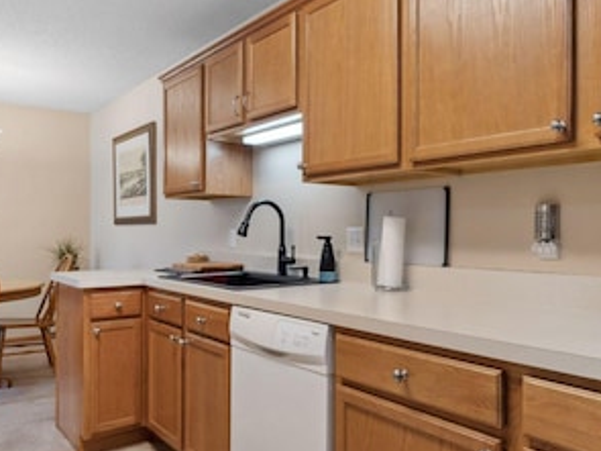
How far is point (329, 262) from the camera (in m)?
2.45
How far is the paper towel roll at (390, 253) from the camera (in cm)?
208.2
